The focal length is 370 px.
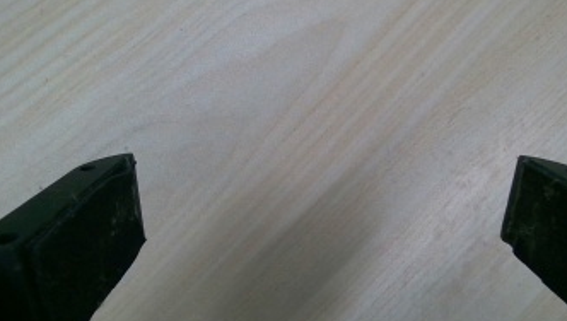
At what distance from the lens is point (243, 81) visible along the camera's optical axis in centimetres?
14.5

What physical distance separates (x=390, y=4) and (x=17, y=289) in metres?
0.153

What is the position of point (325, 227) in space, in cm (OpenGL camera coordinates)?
(1.6, -2.6, -13.9)

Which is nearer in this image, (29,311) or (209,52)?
(29,311)

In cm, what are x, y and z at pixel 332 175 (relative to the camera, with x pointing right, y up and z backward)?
(1.9, -0.6, -14.2)

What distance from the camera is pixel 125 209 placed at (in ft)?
0.272

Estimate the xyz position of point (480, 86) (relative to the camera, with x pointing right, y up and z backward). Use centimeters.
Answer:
(8.2, 3.1, -15.0)

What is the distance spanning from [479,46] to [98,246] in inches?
6.14

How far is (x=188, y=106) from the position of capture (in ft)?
0.469

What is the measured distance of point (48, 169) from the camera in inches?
5.41

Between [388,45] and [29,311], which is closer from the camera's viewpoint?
[29,311]

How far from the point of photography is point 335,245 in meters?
0.139

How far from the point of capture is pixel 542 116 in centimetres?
15.0

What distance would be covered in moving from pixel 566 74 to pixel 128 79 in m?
0.179

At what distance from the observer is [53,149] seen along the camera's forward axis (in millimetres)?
138

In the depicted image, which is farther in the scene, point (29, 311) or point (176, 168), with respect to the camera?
point (176, 168)

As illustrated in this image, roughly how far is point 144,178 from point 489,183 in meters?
0.134

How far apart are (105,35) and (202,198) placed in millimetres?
74

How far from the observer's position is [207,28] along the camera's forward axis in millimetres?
147

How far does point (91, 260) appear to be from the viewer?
0.071m
